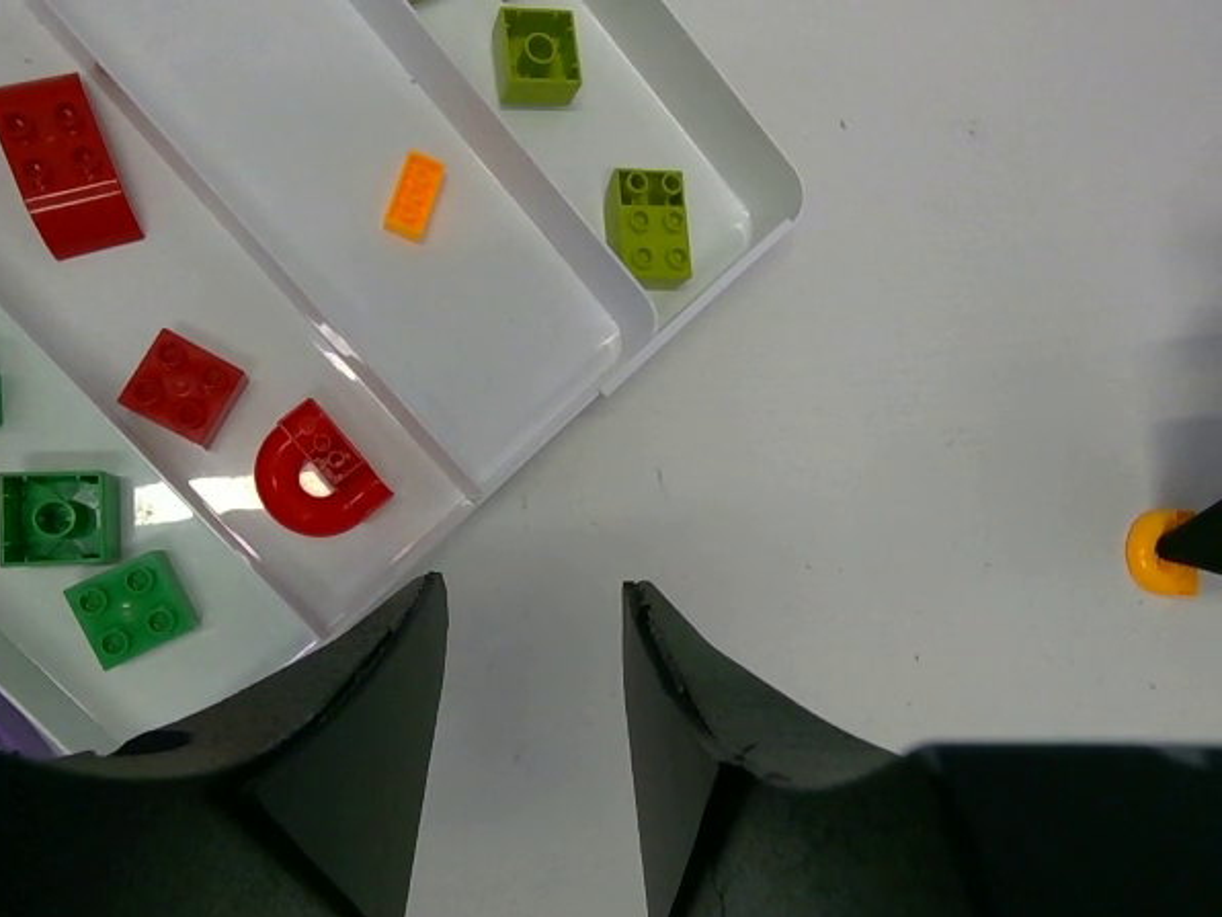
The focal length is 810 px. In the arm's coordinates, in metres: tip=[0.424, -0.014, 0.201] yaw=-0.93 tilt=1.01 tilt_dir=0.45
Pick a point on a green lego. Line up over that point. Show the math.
Green lego: at (130, 610)
Going straight down, the gripper lands at: (424, 582)
Error right in the image ≈ -0.105 m
Error up in the image ≈ -0.010 m
Image right, in the arm's axes = (cos(yaw), sin(yaw)) = (cos(-0.93), sin(-0.93)) = (0.598, -0.802)
Image up, in the arm's axes = (-sin(yaw), cos(yaw)) = (0.802, 0.598)
Move = error right · image right + error up · image up = -0.105 · (0.598, -0.802) + (-0.010) · (0.802, 0.598) = (-0.071, 0.078) m
Target = tip + move = (0.424, -0.014) + (-0.071, 0.078) = (0.353, 0.064) m
Length of the move = √((-0.071)² + 0.078²) = 0.105 m
Lined up before moving (within 0.02 m)? 0.105 ≥ 0.02, so no
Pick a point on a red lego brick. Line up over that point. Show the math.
Red lego brick: at (58, 154)
Going straight down, the gripper lands at: (424, 582)
Error right in the image ≈ -0.137 m
Error up in the image ≈ 0.149 m
Image right, in the arm's axes = (cos(yaw), sin(yaw)) = (cos(-0.93), sin(-0.93)) = (0.598, -0.802)
Image up, in the arm's axes = (-sin(yaw), cos(yaw)) = (0.802, 0.598)
Move = error right · image right + error up · image up = -0.137 · (0.598, -0.802) + 0.149 · (0.802, 0.598) = (0.038, 0.199) m
Target = tip + move = (0.424, -0.014) + (0.038, 0.199) = (0.462, 0.185) m
Length of the move = √(0.038² + 0.199²) = 0.203 m
Lined up before moving (within 0.02 m)? 0.203 ≥ 0.02, so no
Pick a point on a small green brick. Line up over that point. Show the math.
Small green brick: at (536, 50)
Going straight down, the gripper lands at: (424, 582)
Error right in the image ≈ 0.038 m
Error up in the image ≈ 0.227 m
Image right, in the arm's axes = (cos(yaw), sin(yaw)) = (cos(-0.93), sin(-0.93)) = (0.598, -0.802)
Image up, in the arm's axes = (-sin(yaw), cos(yaw)) = (0.802, 0.598)
Move = error right · image right + error up · image up = 0.038 · (0.598, -0.802) + 0.227 · (0.802, 0.598) = (0.205, 0.105) m
Target = tip + move = (0.424, -0.014) + (0.205, 0.105) = (0.629, 0.091) m
Length of the move = √(0.205² + 0.105²) = 0.230 m
Lined up before moving (within 0.02 m)? 0.230 ≥ 0.02, so no
